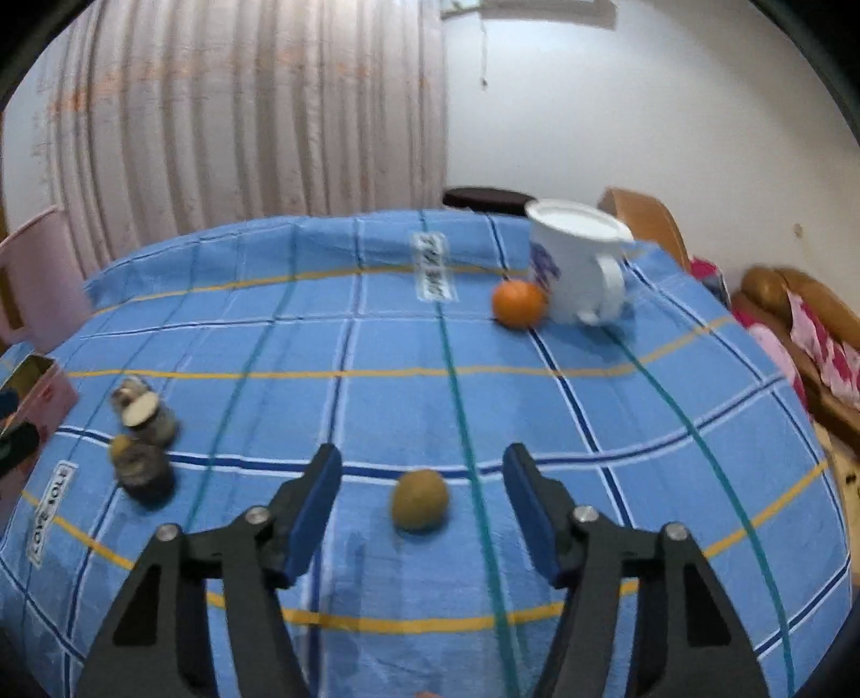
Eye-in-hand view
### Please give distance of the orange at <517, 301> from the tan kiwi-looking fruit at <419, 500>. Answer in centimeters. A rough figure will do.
19 cm

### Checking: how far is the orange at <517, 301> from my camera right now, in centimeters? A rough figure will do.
26 cm

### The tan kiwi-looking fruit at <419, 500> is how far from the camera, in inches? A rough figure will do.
5 in

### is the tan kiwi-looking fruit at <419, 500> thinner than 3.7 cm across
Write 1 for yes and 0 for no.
1

